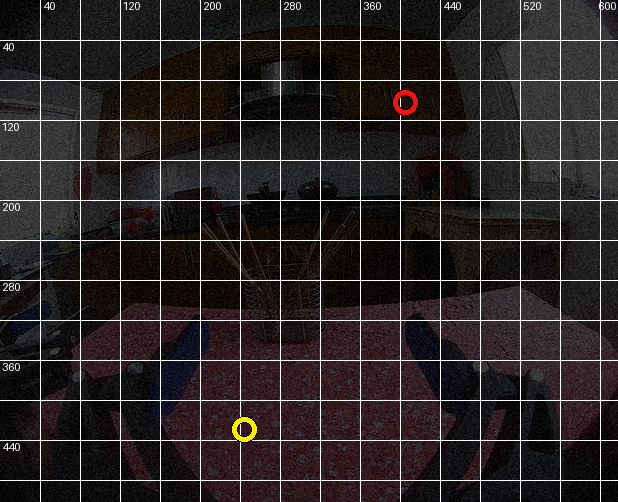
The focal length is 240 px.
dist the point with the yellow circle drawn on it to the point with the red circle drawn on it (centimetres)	201
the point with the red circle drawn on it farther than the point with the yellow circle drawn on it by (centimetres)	123
